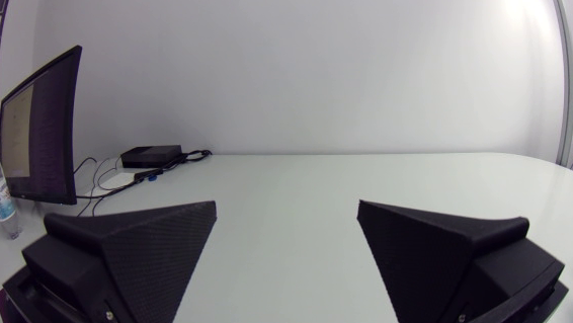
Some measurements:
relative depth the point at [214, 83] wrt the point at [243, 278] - 19 in
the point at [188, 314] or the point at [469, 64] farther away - The point at [469, 64]
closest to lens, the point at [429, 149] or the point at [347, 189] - The point at [347, 189]
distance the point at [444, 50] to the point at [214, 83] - 34 in
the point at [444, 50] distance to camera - 24 in
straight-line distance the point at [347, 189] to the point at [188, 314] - 17 in
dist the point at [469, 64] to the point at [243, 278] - 38 in
